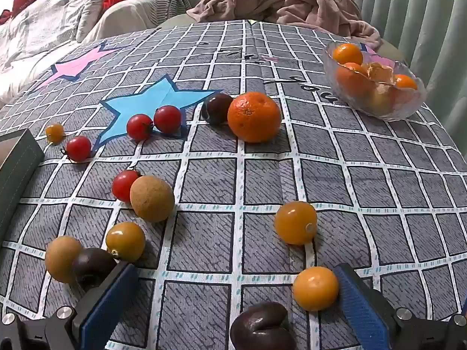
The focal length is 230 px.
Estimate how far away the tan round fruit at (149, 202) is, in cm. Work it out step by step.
True size ≈ 2.3 cm
Edges: (141, 217), (162, 179)
Apparent size = √((162 − 141)² + (217 − 179)²) = 43 px
Depth = focal length × true size / apparent size = 230 × 2.3 / 43 = 12.3 cm
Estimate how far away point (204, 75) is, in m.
0.241
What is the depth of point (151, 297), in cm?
10.4
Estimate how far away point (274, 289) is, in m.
0.107
